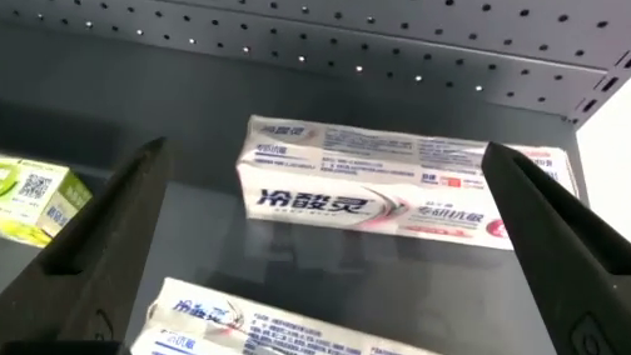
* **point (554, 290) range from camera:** 9.0 centimetres
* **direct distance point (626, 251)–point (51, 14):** 41.0 centimetres
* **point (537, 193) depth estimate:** 9.5 centimetres
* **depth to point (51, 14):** 33.4 centimetres
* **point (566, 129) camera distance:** 31.2 centimetres
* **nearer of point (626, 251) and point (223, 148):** Point (626, 251)
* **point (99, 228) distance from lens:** 8.2 centimetres
